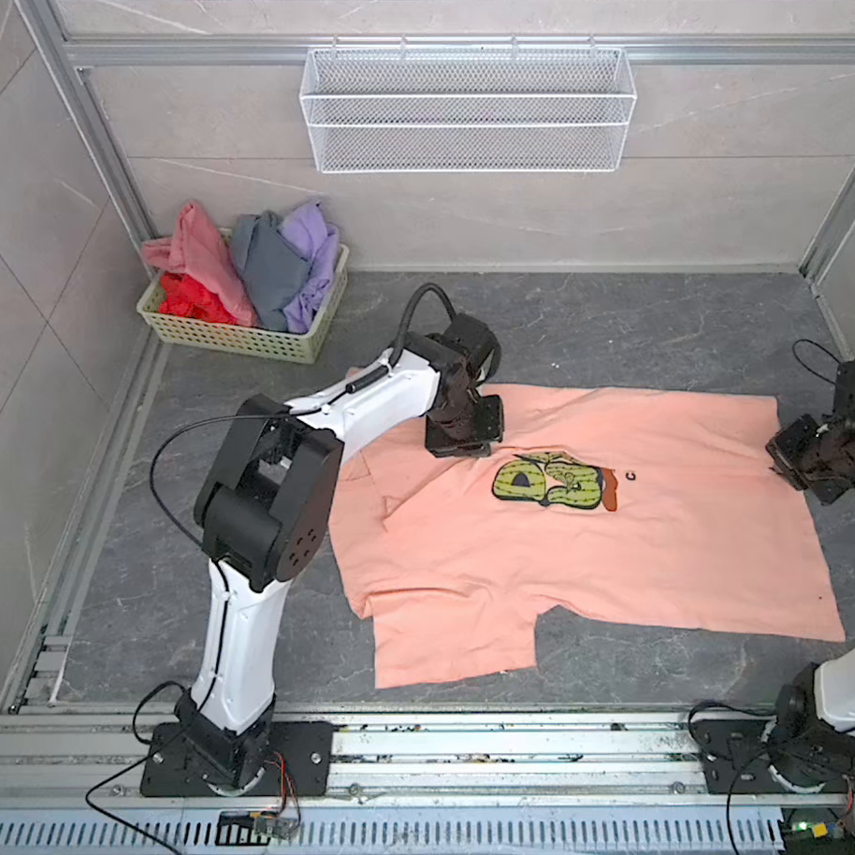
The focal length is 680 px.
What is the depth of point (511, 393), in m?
1.06
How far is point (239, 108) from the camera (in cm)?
101.5
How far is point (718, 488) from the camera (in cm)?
96.9
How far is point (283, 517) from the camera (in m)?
0.53
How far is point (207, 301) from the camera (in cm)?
101.2
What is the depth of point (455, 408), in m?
0.77
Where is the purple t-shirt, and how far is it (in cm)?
(306, 231), 108.1 cm
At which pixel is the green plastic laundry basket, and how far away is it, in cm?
(301, 346), 105.2 cm
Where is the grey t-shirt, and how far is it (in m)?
(270, 270), 1.090 m
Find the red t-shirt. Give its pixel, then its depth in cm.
(179, 296), 101.1 cm
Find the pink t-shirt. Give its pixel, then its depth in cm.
(198, 252), 107.3 cm
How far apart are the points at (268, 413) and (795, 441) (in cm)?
66.8
